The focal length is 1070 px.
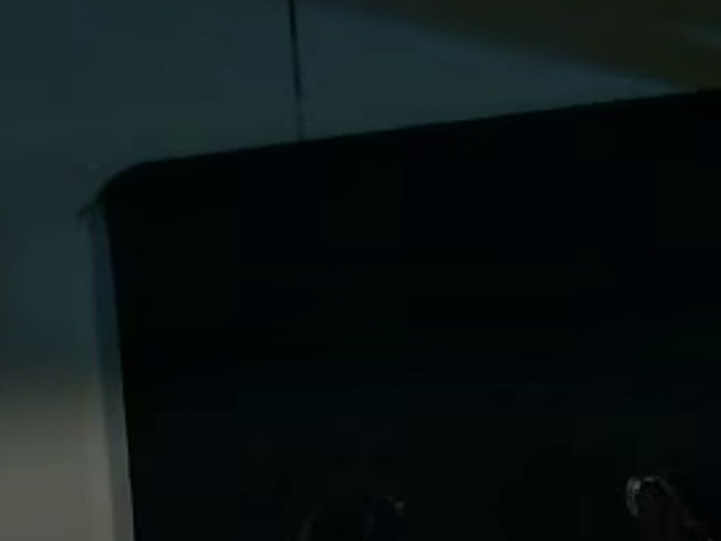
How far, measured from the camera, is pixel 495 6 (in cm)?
73.4

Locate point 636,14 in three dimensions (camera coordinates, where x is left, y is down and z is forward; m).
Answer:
(-0.183, -0.169, 0.711)

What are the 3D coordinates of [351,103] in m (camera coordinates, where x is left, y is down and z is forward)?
(0.005, -0.114, 0.746)

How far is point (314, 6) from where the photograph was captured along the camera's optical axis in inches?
30.04

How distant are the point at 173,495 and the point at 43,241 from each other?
0.207m

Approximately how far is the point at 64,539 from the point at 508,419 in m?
0.324

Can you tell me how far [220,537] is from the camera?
0.718 metres

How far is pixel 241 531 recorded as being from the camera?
0.716 m

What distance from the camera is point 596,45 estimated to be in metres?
0.714

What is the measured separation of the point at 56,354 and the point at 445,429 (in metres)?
0.285

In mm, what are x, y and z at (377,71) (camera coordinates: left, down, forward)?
(-13, -136, 745)

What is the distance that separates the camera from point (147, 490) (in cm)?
73.5

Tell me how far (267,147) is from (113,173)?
0.115 meters

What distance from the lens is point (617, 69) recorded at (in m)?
0.708

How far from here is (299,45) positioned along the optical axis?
76.1 centimetres

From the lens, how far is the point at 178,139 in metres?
0.769

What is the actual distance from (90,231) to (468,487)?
325 millimetres
